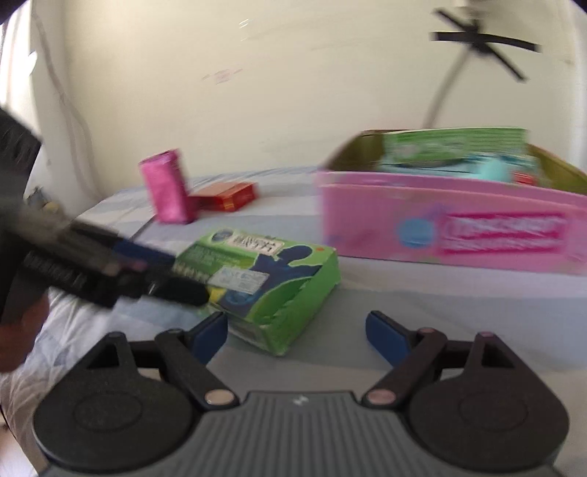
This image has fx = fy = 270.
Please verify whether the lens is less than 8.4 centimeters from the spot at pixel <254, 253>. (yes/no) No
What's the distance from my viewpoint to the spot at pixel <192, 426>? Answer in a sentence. The depth of the spot at pixel <192, 426> is 4.6 centimeters.
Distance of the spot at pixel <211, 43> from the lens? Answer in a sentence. From the viewpoint of this photo, the spot at pixel <211, 43> is 42.1 centimeters away.
